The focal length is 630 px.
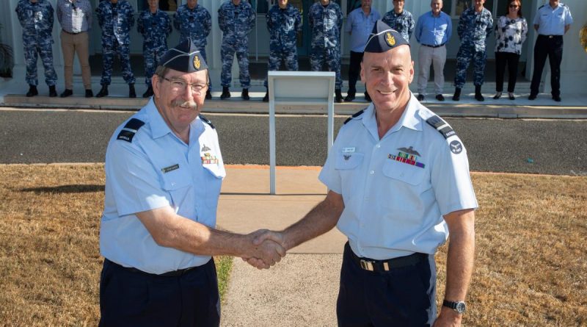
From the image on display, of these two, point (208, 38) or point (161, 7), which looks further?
point (161, 7)

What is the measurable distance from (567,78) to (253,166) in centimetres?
831

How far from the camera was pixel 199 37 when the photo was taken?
12.0m

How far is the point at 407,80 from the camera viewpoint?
299cm

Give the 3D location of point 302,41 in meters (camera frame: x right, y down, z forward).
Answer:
(0.26, -3.39, 17.66)

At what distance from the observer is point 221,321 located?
4.36m

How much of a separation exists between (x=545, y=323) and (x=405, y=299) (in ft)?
5.98

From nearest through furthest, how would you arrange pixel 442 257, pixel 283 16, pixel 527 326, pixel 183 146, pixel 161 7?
1. pixel 183 146
2. pixel 527 326
3. pixel 442 257
4. pixel 283 16
5. pixel 161 7

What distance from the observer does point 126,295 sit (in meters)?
3.05

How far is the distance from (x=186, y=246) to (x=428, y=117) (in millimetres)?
1277

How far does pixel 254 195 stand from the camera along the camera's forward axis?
691cm

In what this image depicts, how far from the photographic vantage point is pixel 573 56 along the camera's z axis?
43.2 ft

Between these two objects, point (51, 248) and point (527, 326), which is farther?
point (51, 248)

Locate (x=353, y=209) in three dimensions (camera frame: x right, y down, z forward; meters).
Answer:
(0.29, 0.22, 3.07)

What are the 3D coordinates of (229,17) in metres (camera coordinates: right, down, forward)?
(-1.21, -2.75, 11.96)

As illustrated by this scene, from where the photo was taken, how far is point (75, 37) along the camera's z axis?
1219 cm

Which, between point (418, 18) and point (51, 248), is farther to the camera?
point (418, 18)

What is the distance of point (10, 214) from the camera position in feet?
20.0

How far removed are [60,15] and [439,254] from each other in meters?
9.46

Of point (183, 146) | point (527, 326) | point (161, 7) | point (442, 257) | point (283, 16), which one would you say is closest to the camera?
point (183, 146)

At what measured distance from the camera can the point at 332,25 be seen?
11945 mm

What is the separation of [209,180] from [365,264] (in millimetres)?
894

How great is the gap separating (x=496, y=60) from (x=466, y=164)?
10.2 meters
